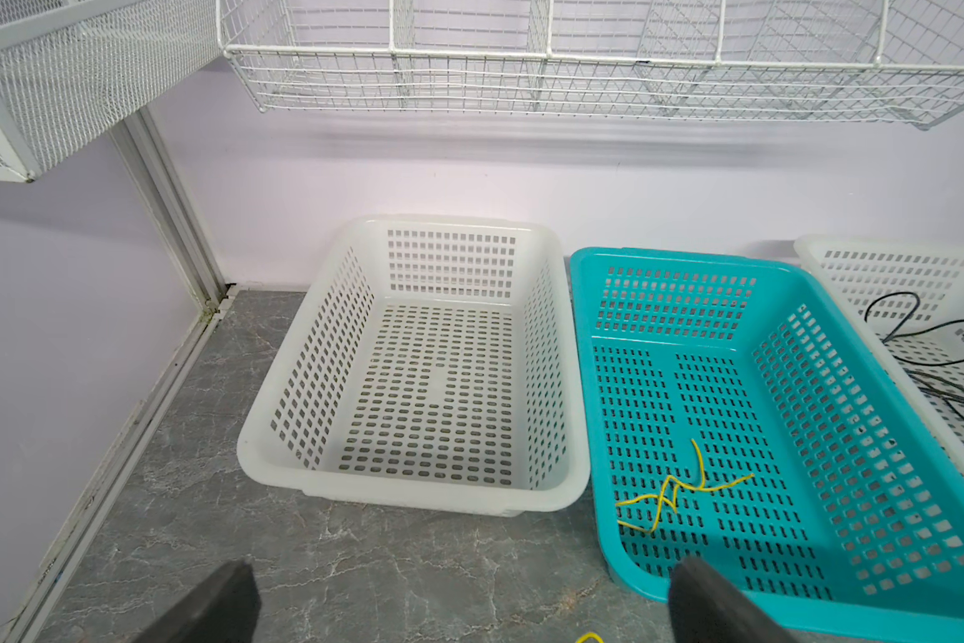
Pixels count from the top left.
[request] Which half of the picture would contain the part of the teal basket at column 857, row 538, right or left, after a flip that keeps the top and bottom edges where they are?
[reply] left
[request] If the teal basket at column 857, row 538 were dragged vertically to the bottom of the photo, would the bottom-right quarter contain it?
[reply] yes
